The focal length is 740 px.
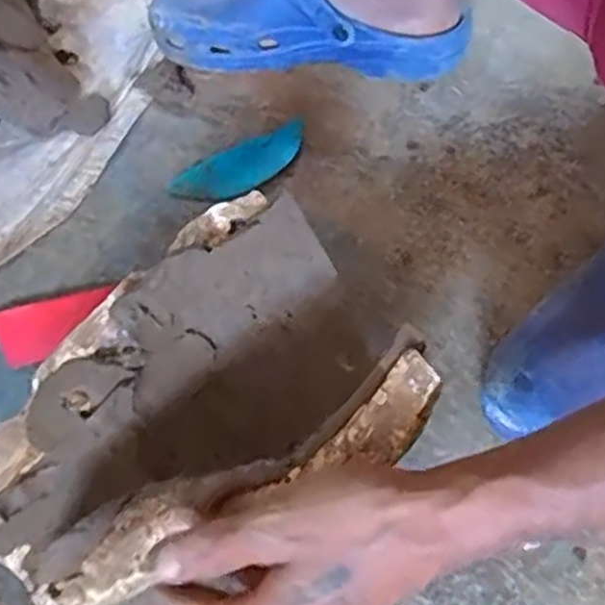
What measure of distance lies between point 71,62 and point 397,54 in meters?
0.288

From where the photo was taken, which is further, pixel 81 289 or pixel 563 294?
pixel 81 289

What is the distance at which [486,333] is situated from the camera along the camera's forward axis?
0.497 meters

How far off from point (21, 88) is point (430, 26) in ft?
1.103

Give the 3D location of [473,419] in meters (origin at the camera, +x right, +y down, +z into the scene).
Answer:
(0.108, 0.074, 0.463)

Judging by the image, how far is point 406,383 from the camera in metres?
0.359

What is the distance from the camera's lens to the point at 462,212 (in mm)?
552

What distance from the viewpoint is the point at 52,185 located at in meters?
0.588

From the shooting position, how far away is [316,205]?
0.561 meters

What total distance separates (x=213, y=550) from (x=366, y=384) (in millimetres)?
107

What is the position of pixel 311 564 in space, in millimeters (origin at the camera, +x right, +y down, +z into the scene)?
(4, 107, 307)

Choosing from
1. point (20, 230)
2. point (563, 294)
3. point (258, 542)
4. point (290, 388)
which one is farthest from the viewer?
point (20, 230)

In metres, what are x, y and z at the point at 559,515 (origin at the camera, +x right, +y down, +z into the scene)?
(0.103, 0.085, 0.292)

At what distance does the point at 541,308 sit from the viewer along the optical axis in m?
0.452

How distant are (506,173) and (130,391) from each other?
335 millimetres

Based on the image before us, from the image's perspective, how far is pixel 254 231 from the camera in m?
0.430

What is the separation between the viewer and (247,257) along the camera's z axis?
0.432 metres

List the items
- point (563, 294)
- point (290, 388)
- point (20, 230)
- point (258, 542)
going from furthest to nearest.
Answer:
point (20, 230) → point (290, 388) → point (563, 294) → point (258, 542)

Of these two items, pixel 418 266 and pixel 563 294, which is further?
pixel 418 266

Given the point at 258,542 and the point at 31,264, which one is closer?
the point at 258,542

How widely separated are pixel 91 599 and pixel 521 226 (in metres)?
0.374

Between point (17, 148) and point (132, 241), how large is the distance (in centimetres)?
14.0

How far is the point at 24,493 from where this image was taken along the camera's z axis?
1.299 ft
